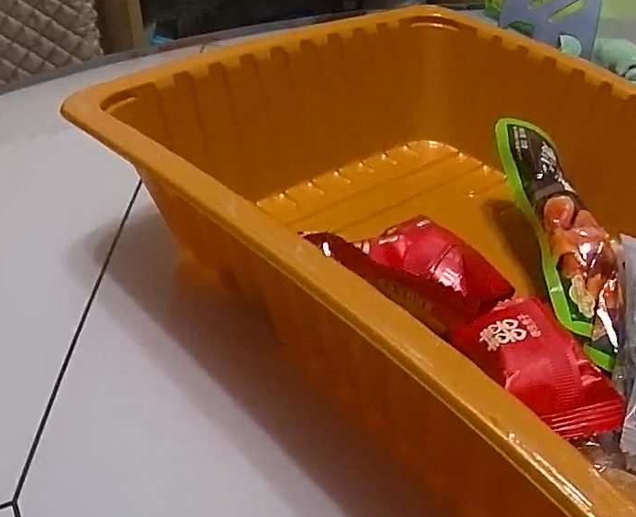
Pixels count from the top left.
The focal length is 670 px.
How far is pixel (217,54) beyond pixel (332,266) as seen from the camera? 11.7 cm
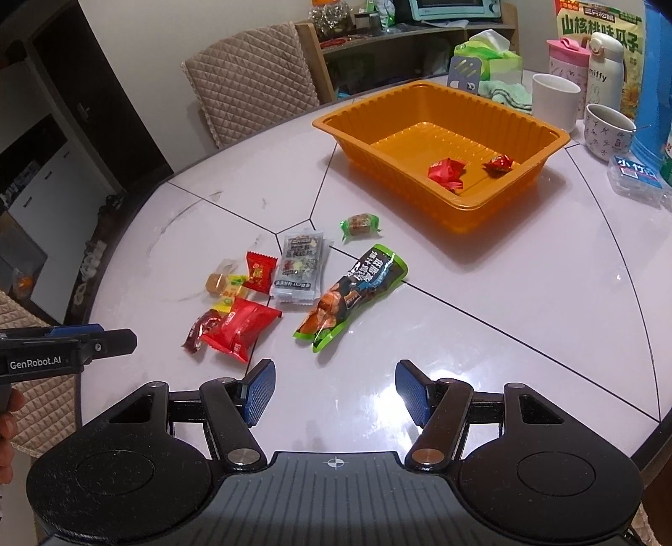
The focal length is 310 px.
How far is pixel (301,174) beyond pixel (589,334) as seen from the camera? 23.0 cm
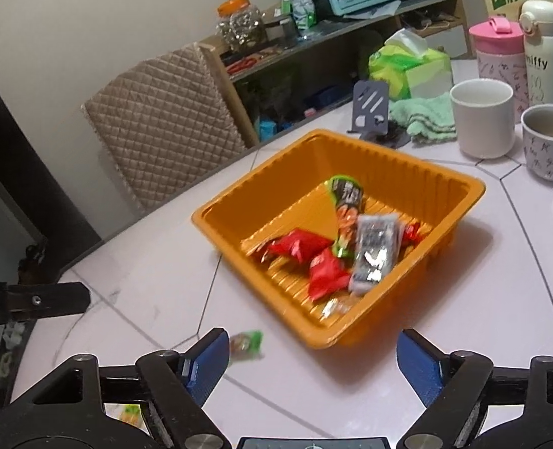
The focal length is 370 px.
How far is pixel (78,279) beyond pixel (375,230) as seen from the camera? 25.9 cm
